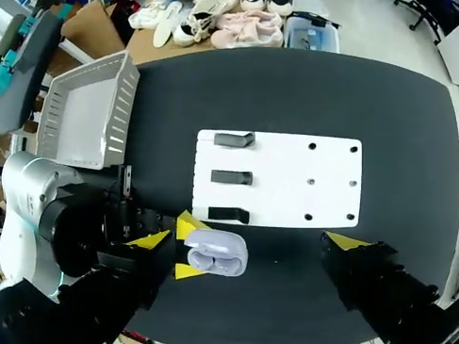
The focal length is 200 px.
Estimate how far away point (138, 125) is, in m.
0.370
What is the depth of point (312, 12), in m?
1.157
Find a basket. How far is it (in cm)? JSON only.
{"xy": [88, 104], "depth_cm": 39.1}
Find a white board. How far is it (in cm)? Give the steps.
Location: (305, 186)
Edges: (274, 226), (280, 133)
Size in pixels = √((280 − 274)² + (226 − 133)²) = 93 px
Physical size ≈ 16.0 cm
Depth = focal length × physical size ÷ size in pixels = 200 × 16.0 ÷ 93 = 34.4 cm
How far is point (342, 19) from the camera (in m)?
1.175
